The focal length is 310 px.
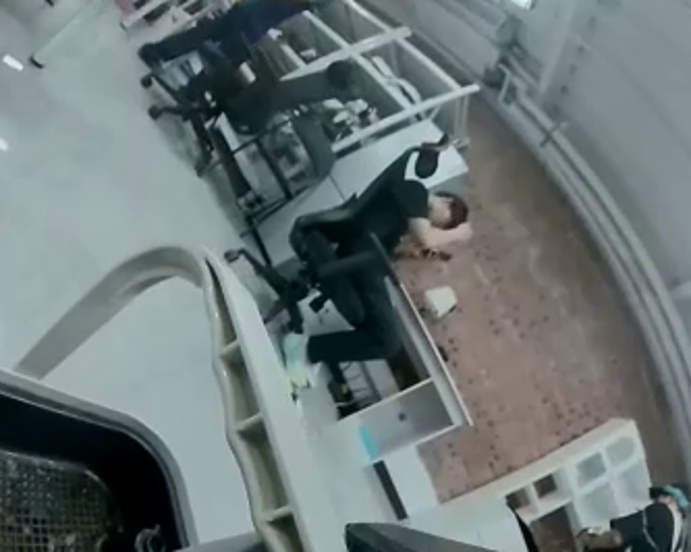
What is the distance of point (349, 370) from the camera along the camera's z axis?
2.171m

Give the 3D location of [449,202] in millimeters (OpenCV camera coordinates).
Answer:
(500, -371, 1567)

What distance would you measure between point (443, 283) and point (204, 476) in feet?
7.055

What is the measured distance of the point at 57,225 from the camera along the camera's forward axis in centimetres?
48.8

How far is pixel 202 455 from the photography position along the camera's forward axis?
1.716ft

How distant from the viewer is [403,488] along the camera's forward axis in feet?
6.178

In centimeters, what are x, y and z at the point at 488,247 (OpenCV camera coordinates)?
(108.0, -24.8, 238.2)

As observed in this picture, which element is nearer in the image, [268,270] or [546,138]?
[268,270]

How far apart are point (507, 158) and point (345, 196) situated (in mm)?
1528

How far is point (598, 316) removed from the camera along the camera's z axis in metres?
2.080

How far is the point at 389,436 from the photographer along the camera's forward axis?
1732 mm

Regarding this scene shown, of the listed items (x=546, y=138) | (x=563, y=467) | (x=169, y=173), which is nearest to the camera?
(x=169, y=173)

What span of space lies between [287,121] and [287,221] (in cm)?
60.7

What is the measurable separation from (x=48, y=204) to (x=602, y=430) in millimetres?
2917

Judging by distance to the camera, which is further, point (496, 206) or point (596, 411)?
point (496, 206)

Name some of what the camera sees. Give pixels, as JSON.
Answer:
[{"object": "thin handle", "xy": [268, 467]}]

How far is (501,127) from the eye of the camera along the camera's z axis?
2.691 metres

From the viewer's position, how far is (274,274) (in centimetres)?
140.6
